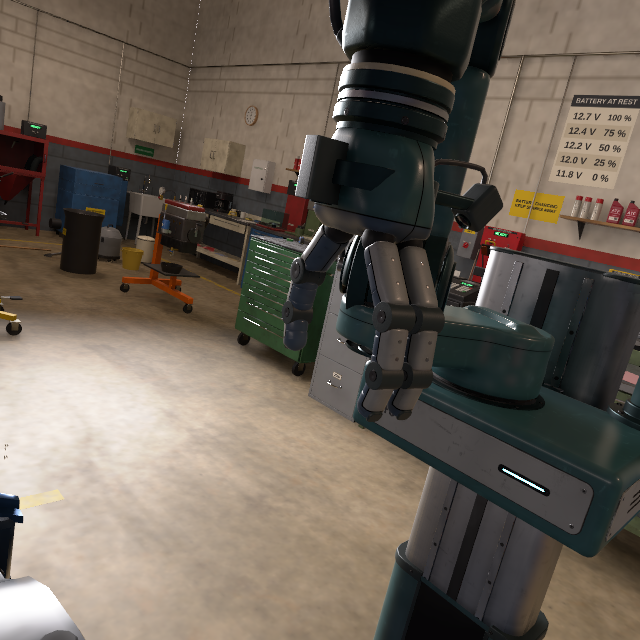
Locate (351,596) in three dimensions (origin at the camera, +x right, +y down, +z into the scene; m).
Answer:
(0.119, 1.048, 2.013)

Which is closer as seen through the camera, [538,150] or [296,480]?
[296,480]

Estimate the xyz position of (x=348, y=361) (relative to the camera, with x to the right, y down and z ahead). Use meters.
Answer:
(0.197, 0.287, 3.672)

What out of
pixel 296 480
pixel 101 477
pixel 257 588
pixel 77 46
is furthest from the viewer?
pixel 77 46

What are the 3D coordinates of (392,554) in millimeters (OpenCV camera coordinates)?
(316, 1023, 2316)

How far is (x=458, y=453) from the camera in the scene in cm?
52.9

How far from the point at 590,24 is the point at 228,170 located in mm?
5261

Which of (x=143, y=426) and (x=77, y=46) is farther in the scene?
(x=77, y=46)

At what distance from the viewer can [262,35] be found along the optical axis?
320.36 inches

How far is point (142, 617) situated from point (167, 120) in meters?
8.965

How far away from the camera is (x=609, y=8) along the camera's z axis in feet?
15.594

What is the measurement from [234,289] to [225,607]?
5696 mm

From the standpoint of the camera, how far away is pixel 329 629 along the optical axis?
1834 mm

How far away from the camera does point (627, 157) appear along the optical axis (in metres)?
4.661

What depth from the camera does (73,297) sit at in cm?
519.3

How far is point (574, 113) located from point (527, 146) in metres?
0.492

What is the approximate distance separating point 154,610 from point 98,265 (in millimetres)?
5903

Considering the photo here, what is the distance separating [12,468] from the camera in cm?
233.5

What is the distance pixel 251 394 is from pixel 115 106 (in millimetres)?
7186

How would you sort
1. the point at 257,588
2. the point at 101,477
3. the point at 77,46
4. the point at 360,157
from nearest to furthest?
the point at 360,157 → the point at 257,588 → the point at 101,477 → the point at 77,46

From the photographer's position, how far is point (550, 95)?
512.0cm

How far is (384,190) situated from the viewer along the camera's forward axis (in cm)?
25.4

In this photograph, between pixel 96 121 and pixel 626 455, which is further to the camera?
pixel 96 121
